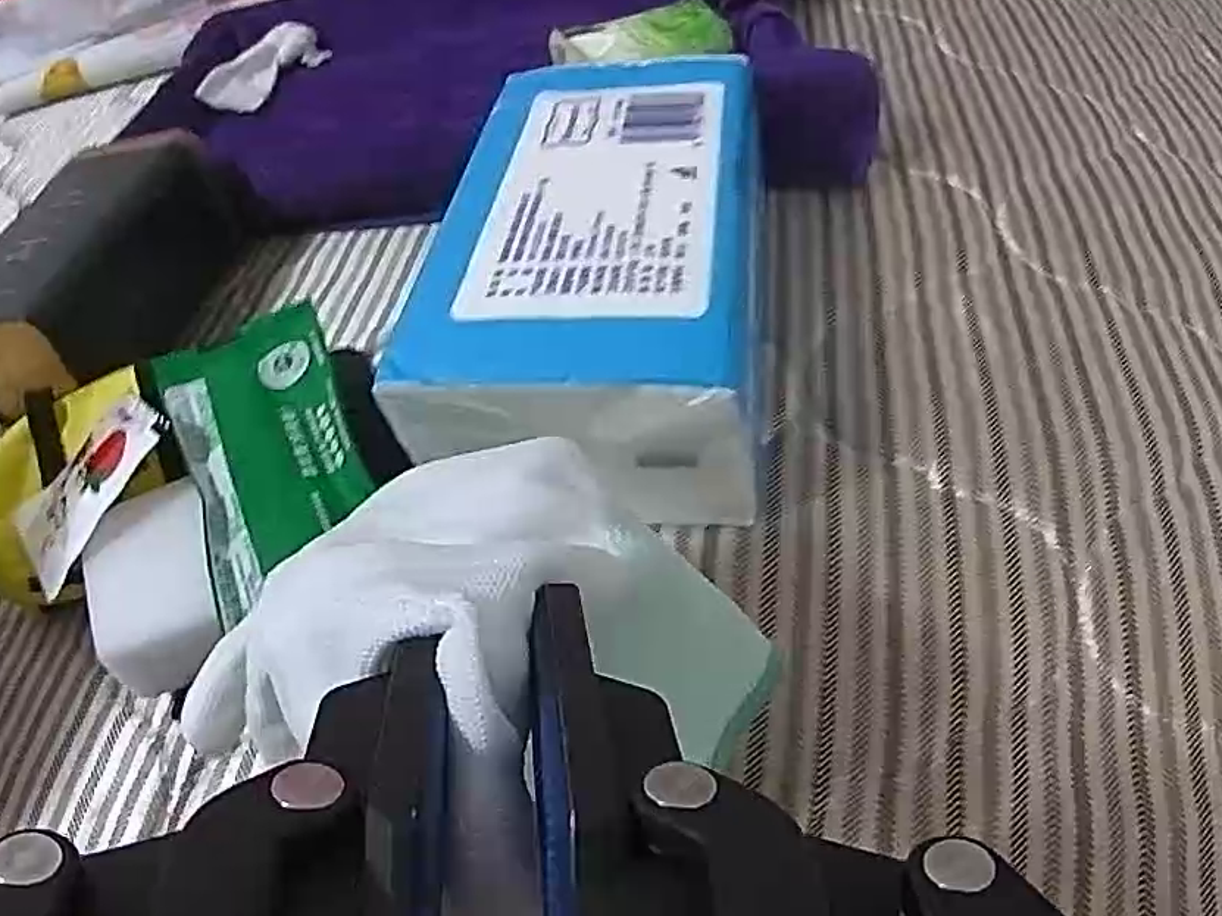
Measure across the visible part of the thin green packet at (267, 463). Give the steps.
True span ≈ 4.6 cm
Edges: (197, 487), (350, 435)
Span in the image = √((350 − 197)² + (487 − 435)²) = 162 px
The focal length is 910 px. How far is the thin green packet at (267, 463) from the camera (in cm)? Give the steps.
Depth = focal length × true span / span in the image = 910 × 4.6 / 162 = 25.8 cm
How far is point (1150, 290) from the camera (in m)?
0.246
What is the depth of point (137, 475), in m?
0.250
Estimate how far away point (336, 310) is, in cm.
34.6
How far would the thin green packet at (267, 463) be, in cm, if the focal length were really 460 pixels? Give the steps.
Depth = focal length × true span / span in the image = 460 × 4.6 / 162 = 13.1 cm
